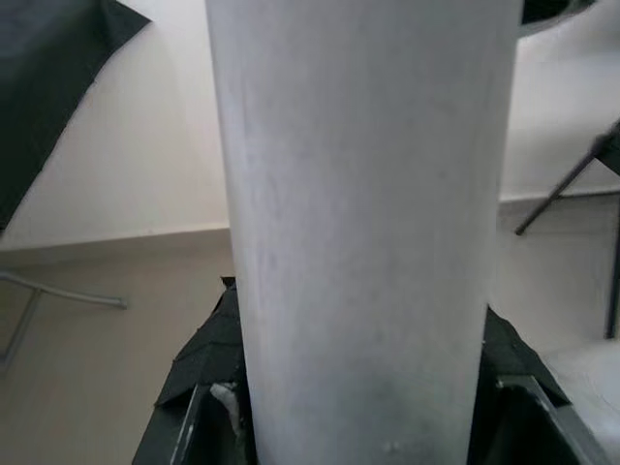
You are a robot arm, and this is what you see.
How far from the camera would you say the spot at (285,231) is? I need it in centimetres. Just the number.
=> 5.4
Based on this photo, what's the distance between the spot at (244,378) and the spot at (285,231)? I need it in centimetres. Just the number.
=> 2.6
At what distance from the camera does the spot at (178,358) appear? I need it in centimetres. Just the number.
=> 7.0
Tell me how far into the scene the spot at (244,378) sits, measured from the camera. I need it in centimetres. Just the number.
=> 6.2
distance from camera to the spot at (468,440)? I need it in centimetres. Just the number.
=> 6.2
What's the straight distance from the spot at (294,166) over to the spot at (240,373)? I need it in centimetres. Just the number.
=> 3.4
Estimate depth: the spot at (294,166). I need it in centimetres. Just the number.
=> 5.1
Depth of the spot at (242,343) from the viewer? I need it in centimetres. Just the number.
=> 6.7
